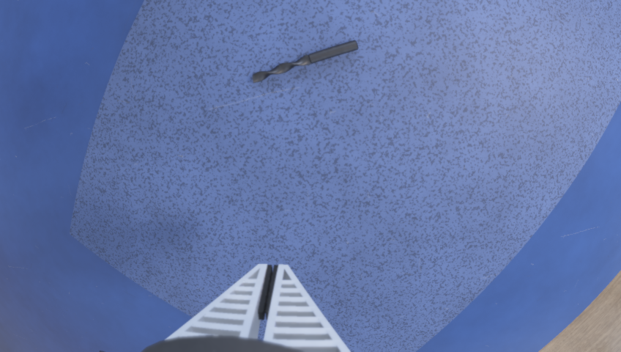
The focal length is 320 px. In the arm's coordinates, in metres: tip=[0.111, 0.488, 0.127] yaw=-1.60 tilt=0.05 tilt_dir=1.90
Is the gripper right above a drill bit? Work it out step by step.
Drill bit: pixel (308, 59)
Going straight down, the gripper lands at: (290, 203)
Offset right in the image ≈ 0.013 m
Offset up in the image ≈ 0.096 m
Image right, in the arm's axes = (cos(yaw), sin(yaw)) = (cos(-1.60), sin(-1.60)) = (-0.029, -1.000)
Image up, in the arm's axes = (-sin(yaw), cos(yaw)) = (1.000, -0.029)
Move = offset right × image right + offset up × image up = 0.013 × (-0.029, -1.000) + 0.096 × (1.000, -0.029) = (0.096, -0.016) m
Goal = tip + move = (0.111, 0.488) + (0.096, -0.016) = (0.207, 0.472) m
Distance to move = √(0.096² + (-0.016)²) = 0.097 m
Lined up (within 0.02 m)? 0.097 ≥ 0.02, so no
